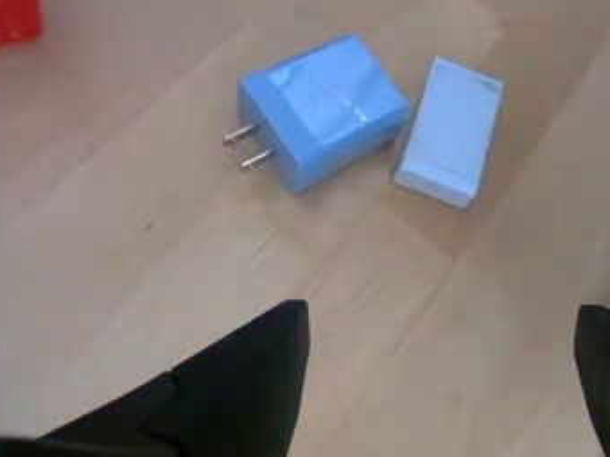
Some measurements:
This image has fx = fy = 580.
distance from the white rectangle @ (x=447, y=131) to the pale-blue plug adapter @ (x=322, y=110) in cm? No need to be exact.
Approx. 6 cm
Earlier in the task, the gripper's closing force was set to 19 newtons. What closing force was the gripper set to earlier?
19 newtons
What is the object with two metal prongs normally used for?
It plugs into a wall outlet to supply power to a device.
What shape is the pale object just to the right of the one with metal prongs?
It is a rectangular block.
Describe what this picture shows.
A light-blue plug adapter and a pale rectangular block lie on a light wooden surface, with black gripper fingers at the bottom and right and part of a red object at the top left.
is the pale-blue plug adapter @ (x=322, y=110) thinner than 13 cm across
Yes
